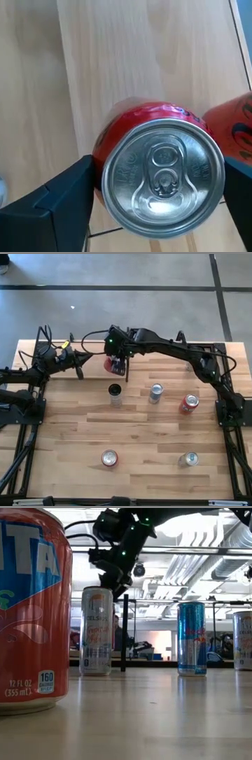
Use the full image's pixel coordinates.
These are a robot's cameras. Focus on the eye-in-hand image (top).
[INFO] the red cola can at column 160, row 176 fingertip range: 1.6 centimeters
